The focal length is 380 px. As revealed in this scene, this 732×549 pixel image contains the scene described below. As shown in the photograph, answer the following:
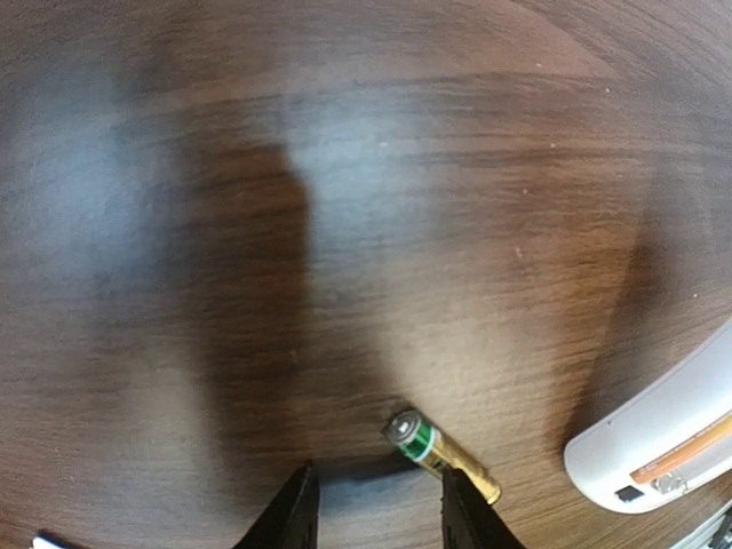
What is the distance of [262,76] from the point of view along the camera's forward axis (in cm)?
7.2

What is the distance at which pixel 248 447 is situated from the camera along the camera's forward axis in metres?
0.089

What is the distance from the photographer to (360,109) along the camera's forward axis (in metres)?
0.078

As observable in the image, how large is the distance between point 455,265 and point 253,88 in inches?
2.42

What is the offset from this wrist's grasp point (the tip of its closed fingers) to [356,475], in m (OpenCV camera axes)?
(-0.006, -0.001, 0.004)

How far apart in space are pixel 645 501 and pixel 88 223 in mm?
177

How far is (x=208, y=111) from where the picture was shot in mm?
71

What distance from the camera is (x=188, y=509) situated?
90 millimetres

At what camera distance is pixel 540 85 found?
0.280ft

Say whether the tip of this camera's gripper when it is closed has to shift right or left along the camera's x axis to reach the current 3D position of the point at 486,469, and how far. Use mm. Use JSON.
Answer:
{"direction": "right", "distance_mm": 33}

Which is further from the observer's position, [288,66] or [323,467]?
[323,467]

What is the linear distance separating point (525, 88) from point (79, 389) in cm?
13.8

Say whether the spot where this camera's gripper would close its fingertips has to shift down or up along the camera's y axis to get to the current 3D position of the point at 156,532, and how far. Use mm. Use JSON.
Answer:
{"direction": "down", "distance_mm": 23}

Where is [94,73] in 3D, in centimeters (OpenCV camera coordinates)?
(-6.4, -4.8, 6.2)

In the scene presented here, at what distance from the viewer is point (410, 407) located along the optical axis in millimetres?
96

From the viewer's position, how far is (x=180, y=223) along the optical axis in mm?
75

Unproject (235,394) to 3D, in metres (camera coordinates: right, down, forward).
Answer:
(-0.034, 0.026, 0.085)

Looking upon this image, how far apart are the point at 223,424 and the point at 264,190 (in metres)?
0.057

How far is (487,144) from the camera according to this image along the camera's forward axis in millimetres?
86

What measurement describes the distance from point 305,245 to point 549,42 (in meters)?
0.085

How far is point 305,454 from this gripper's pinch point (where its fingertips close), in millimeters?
21

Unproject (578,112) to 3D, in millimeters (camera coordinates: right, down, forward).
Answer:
(56, -48, 89)

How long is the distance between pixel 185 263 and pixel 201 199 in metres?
0.014

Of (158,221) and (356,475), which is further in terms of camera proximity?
(356,475)

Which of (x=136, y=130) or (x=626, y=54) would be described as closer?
(x=136, y=130)
